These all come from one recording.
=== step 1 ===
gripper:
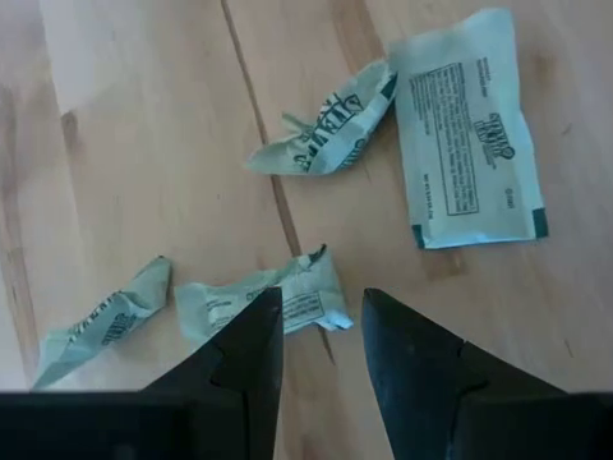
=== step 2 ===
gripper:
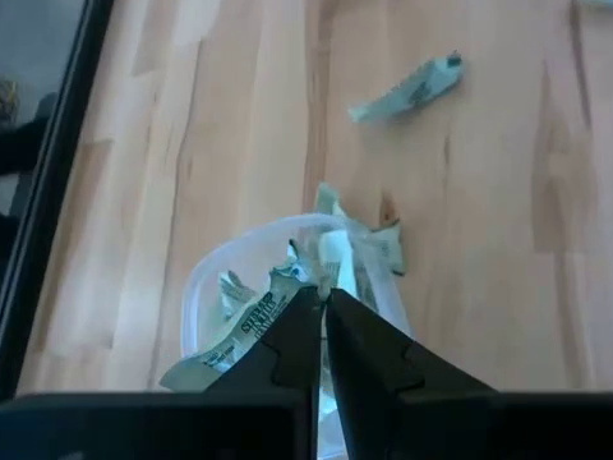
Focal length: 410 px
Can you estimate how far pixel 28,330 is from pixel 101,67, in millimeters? 234 mm.
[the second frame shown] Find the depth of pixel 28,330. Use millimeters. 303 mm.
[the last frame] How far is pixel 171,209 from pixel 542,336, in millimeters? 216 mm.
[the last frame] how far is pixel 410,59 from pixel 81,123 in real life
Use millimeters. 283 mm.
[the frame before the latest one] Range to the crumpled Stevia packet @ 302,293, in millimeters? 115 mm.
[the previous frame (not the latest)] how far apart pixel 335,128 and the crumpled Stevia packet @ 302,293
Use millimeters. 47 mm.
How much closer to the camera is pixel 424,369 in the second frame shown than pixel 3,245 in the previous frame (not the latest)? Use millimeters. 108 mm.
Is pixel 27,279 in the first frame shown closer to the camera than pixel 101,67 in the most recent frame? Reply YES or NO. YES.
